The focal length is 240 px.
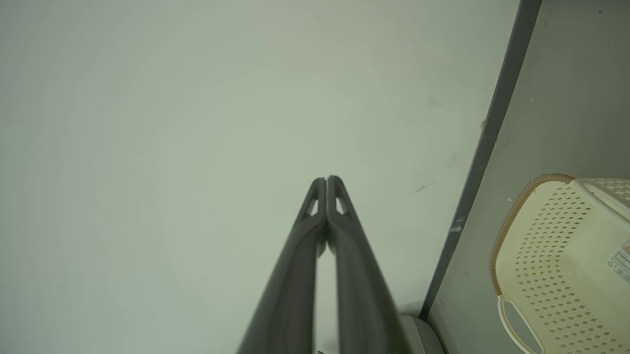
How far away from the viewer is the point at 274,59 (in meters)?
0.45

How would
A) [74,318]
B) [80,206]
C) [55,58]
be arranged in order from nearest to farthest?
[55,58] → [80,206] → [74,318]

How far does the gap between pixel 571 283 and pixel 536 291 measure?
0.213 ft

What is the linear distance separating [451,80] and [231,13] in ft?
1.45

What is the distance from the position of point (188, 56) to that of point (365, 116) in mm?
362

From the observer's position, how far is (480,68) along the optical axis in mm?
492

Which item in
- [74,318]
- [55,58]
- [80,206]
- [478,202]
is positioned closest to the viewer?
[55,58]

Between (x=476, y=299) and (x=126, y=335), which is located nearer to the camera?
(x=476, y=299)

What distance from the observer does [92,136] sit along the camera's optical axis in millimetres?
483

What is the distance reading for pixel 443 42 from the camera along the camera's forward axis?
0.46 m

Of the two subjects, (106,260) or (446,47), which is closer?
(446,47)

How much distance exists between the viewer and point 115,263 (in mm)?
705

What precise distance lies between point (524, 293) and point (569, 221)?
15.1 cm

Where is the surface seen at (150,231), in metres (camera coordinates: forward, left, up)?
(0.650, 0.449, -0.151)

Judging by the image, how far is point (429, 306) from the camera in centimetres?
106.7

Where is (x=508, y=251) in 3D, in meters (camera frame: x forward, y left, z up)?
(0.439, -0.356, -0.140)

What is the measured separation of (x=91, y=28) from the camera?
1.241 ft

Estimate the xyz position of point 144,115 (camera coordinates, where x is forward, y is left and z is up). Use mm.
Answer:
(474, 339, 121)

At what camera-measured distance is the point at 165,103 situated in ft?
1.53

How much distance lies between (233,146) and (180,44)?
21.3 centimetres

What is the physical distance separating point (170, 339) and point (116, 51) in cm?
115.0

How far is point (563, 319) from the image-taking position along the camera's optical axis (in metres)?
0.39
